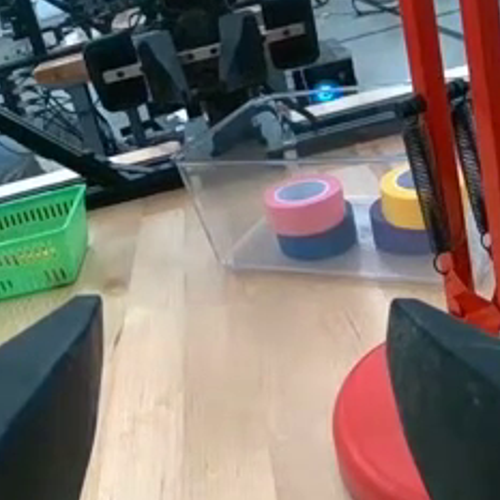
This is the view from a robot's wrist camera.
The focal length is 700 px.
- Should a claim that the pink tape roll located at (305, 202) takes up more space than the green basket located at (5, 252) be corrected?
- yes
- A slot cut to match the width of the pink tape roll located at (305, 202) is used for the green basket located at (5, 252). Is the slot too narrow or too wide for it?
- too narrow
